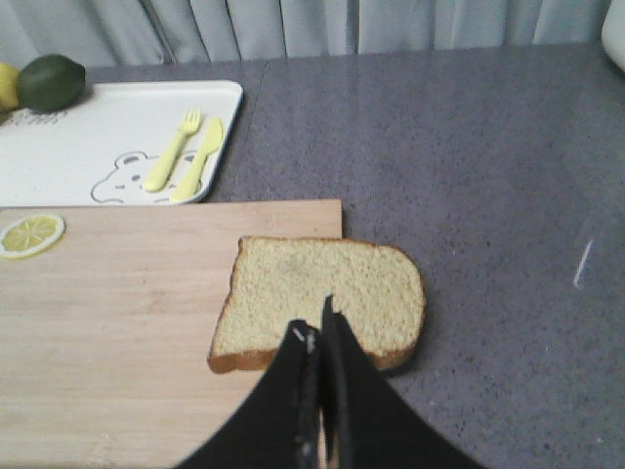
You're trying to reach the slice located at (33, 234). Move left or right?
left
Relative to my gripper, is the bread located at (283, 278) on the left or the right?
left
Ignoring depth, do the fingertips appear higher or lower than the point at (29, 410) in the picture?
higher
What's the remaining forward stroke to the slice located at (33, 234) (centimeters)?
about 30.4 cm
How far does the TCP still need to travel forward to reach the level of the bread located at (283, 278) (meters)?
about 0.219 m
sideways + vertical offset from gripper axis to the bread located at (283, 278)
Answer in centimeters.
2.4 cm to the left and 9.2 cm down
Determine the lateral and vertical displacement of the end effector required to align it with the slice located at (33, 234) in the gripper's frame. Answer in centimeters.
25.2 cm to the left and 9.1 cm down
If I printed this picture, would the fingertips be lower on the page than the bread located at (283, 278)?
yes
